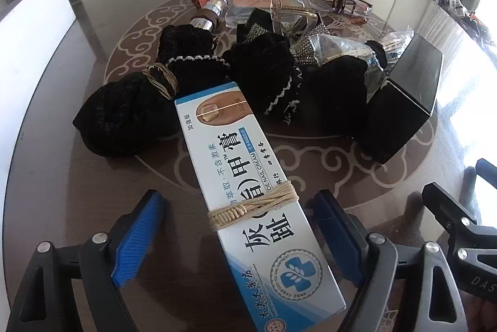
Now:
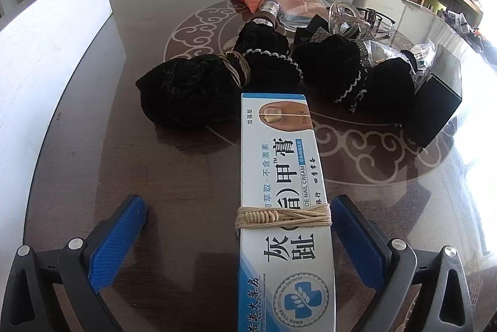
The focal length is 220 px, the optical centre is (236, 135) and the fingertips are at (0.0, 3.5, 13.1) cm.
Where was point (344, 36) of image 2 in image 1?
[288, 30]
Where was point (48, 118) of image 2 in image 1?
[13, 138]
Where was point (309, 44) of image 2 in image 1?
[239, 46]
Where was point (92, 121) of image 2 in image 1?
[50, 140]
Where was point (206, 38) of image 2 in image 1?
[148, 44]
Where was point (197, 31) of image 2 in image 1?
[142, 36]
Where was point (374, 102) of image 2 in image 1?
[313, 113]
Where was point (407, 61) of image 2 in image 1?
[369, 57]
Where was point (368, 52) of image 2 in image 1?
[314, 50]
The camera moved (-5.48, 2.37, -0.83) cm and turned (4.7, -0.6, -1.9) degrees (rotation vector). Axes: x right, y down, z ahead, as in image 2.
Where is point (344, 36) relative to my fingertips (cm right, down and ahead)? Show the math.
Same point in image 1: (288, 30)
Lens distortion: too large to triangulate
Estimated depth ~ 17.0 cm
Right of the camera ~ 10.0 cm
Down from the camera ~ -9.2 cm
Offset = (right, down, depth) - fingertips = (10.0, -9.2, 17.0) - (0.0, 3.5, 13.1) = (10.0, -12.7, 3.9) cm
Between the fingers? no
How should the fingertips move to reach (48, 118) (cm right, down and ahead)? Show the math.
Same point in image 1: (13, 138)
Lens distortion: too large to triangulate
Estimated depth ~ 14.9 cm
Right of the camera ~ -17.6 cm
Down from the camera ~ -1.7 cm
Offset = (right, down, depth) - fingertips = (-17.6, -1.7, 14.9) - (0.0, 3.5, 13.1) = (-17.6, -5.2, 1.8) cm
Between the fingers? no
